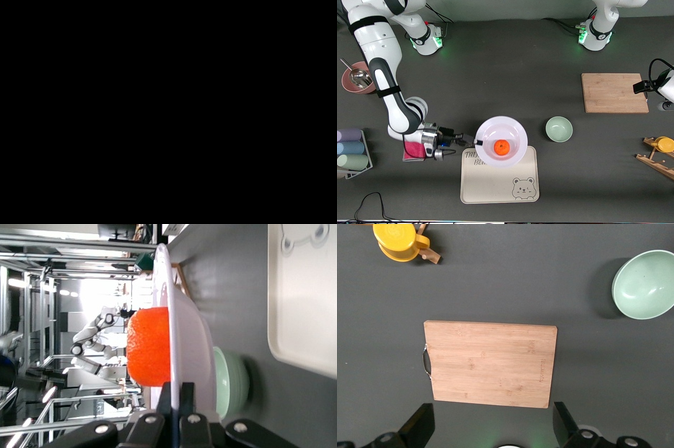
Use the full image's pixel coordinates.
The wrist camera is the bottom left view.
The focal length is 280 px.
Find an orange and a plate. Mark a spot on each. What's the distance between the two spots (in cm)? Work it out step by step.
Orange: pixel (148, 347), depth ≈ 18.5 cm
Plate: pixel (193, 332), depth ≈ 17.3 cm
Difference across the image ≈ 3.2 cm
Depth difference = 18.5 - 17.3 = 1.2 cm
Distance = √(difference across the image² + depth difference²) = √(3.2² + 1.2²) = 3.4 cm
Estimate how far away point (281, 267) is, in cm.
42.9
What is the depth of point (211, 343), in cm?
18.0
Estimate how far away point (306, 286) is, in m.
0.371
